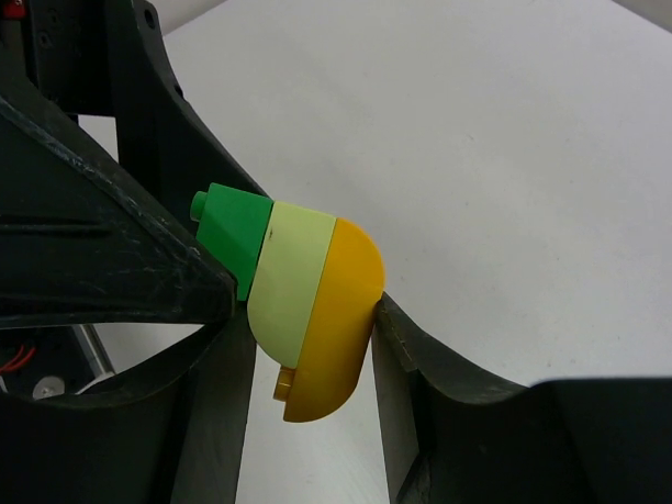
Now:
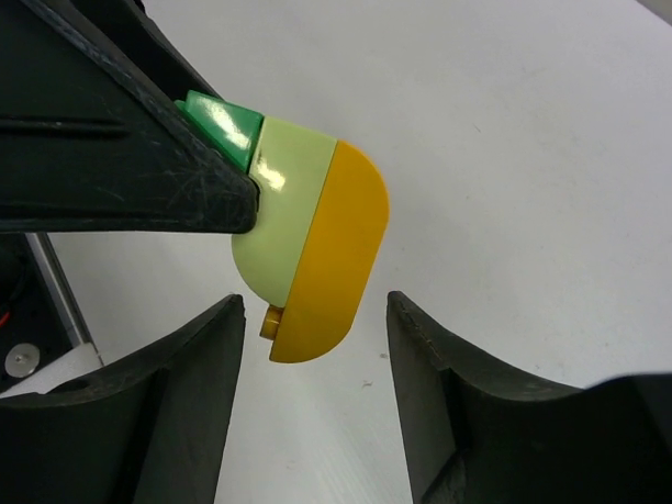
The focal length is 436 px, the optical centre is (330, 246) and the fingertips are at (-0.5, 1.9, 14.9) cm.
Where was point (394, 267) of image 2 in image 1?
[399, 277]
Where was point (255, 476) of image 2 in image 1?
[276, 491]
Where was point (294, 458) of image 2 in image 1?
[314, 472]
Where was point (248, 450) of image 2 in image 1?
[268, 467]
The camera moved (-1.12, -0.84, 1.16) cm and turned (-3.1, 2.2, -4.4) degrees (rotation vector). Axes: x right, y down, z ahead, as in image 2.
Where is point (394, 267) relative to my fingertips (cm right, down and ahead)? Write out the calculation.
In image 1: (399, 277)
Lens distortion: small
With the camera's turn undone = (399, 277) rotated by (3.1, -2.2, 4.4) degrees = (380, 258)
Parallax in x = 380 - 394 = -14 px
Pixels from centre = 380 - 330 = 50 px
Depth = (focal length * move right - pixels from centre * move ahead) / parallax = (436 * (-1.12) - 50 * 1.16) / (-14) = (-488.32 - 58) / (-14) = -546.32 / (-14) = 39.0 cm
Right of the camera = (x - centre x) * depth / focal length = (394 - 330) * 39.0 / 436 = 5.7 cm
Down from the camera = (y - centre y) * depth / focal length = (267 - 246) * 39.0 / 436 = 1.9 cm
From the fingertips = (right, down, depth) - fingertips = (5.7, 1.9, 39.0) - (-0.5, 1.9, 14.9) = (6.2, 0.0, 24.1) cm
Would the fingertips close on that exact spot? no
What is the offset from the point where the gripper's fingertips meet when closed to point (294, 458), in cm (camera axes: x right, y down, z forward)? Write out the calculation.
In image 1: (314, 472)
Lens distortion: small
With the camera's turn undone = (314, 472) rotated by (3.1, -2.2, 4.4) degrees = (282, 441)
Parallax in y = 441 - 458 = -17 px
Pixels from centre = 441 - 246 = 195 px
Depth = (focal length * move down - pixels from centre * move ahead) / parallax = (436 * (-0.84) - 195 * 1.16) / (-17) = (-366.24 - 226.2) / (-17) = -592.44 / (-17) = 34.8 cm
Right of the camera: about -2.9 cm
Down from the camera: about 17.1 cm
From the fingertips = (right, down, depth) - fingertips = (-2.9, 17.1, 34.8) - (-0.5, 1.9, 14.9) = (-2.4, 15.2, 19.9) cm
Would the fingertips close on that exact spot? no
